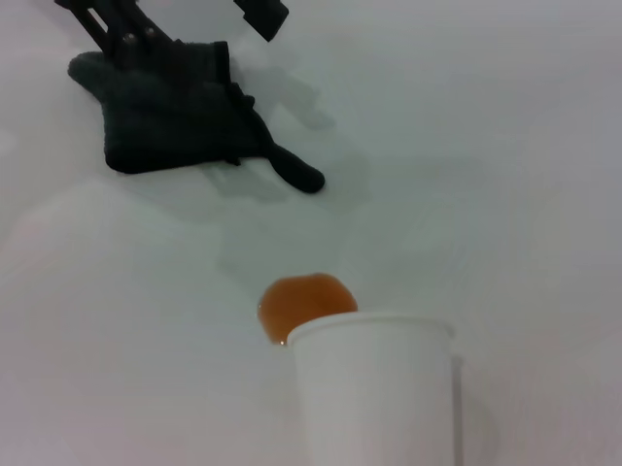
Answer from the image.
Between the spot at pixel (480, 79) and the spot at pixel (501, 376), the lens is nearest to the spot at pixel (501, 376).
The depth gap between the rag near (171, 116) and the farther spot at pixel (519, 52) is 5.4 cm.
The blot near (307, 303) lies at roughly 30.2 cm from the camera.
